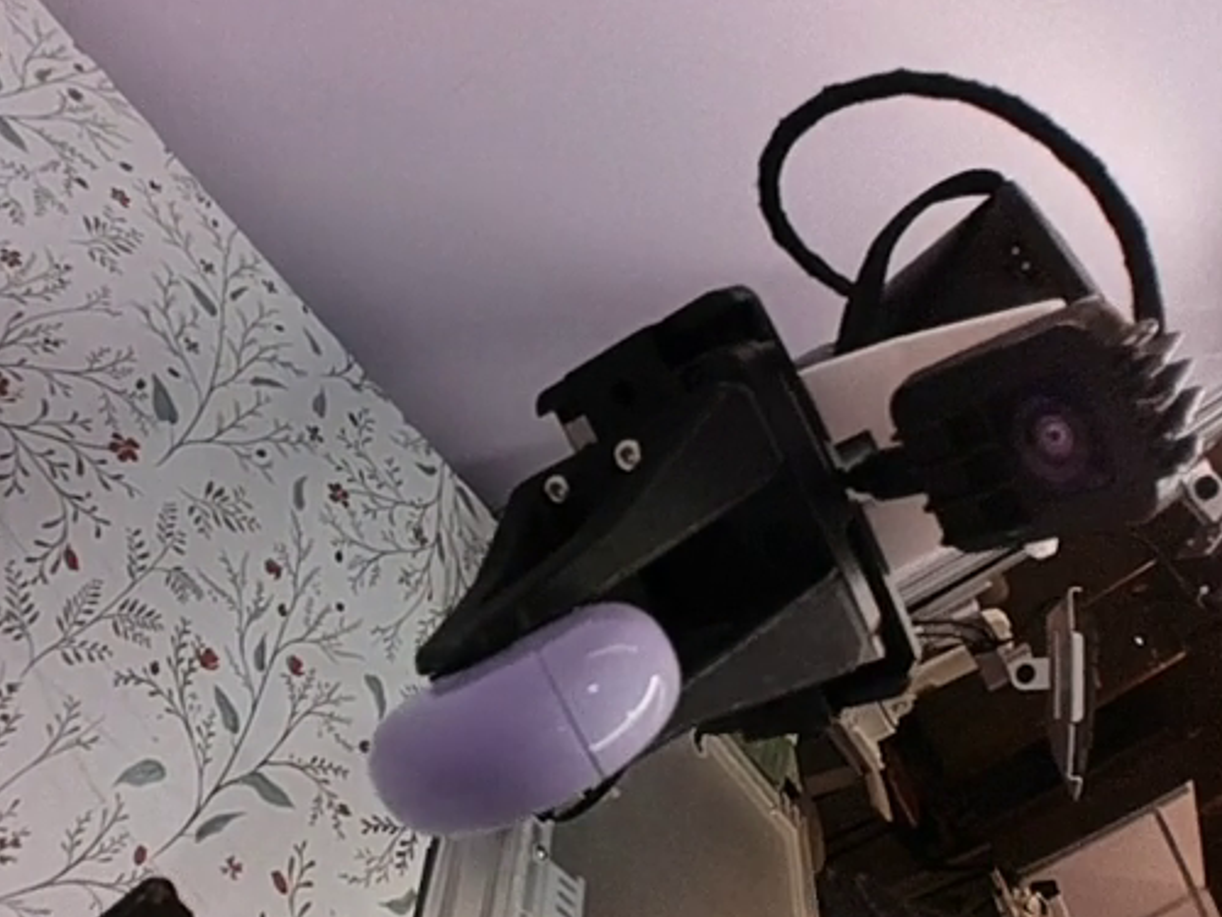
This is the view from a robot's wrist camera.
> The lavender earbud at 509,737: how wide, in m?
0.021m
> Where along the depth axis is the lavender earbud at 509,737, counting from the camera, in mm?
101mm
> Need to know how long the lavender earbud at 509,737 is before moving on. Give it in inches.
1.8in
